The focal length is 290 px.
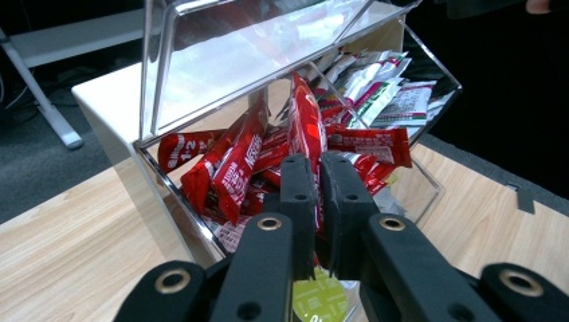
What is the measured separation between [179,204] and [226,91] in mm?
61

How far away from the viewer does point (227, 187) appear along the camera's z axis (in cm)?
13.6

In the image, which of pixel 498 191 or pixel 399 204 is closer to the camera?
pixel 399 204

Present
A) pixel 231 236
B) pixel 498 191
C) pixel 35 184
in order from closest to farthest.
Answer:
pixel 231 236
pixel 498 191
pixel 35 184

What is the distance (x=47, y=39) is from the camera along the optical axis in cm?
137.1

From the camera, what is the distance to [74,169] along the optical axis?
125.3 cm

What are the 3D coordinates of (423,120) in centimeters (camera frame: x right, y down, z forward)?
(10.7, -3.2, 22.5)

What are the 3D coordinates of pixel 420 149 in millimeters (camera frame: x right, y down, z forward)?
(239, -21, 510)

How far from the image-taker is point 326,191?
0.295ft

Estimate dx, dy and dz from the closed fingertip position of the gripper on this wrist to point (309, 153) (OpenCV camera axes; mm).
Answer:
(1, -11, 9)

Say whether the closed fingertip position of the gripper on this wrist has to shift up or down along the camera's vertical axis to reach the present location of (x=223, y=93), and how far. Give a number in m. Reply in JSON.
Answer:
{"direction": "up", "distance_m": 0.040}

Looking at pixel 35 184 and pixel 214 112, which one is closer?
pixel 214 112

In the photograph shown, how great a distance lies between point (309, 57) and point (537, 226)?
435mm

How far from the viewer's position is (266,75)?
15.8cm

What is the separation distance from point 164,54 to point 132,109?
0.073m

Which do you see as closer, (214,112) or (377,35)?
(214,112)

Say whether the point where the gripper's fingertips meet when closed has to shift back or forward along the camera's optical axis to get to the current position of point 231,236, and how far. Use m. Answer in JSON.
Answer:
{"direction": "forward", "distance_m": 0.025}

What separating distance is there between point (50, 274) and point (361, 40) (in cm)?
41.8

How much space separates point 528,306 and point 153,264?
366mm

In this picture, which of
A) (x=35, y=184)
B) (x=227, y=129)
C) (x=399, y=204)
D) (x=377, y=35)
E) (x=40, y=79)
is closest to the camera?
(x=227, y=129)

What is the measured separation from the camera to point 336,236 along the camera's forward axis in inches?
3.11

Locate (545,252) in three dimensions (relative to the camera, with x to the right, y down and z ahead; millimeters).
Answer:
(340, 119, 377)

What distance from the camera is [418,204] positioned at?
333mm

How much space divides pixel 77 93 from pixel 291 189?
136 mm

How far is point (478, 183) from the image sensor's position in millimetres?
460

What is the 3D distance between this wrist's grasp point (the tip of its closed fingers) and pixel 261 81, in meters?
0.070

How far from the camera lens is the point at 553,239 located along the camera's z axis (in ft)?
1.287
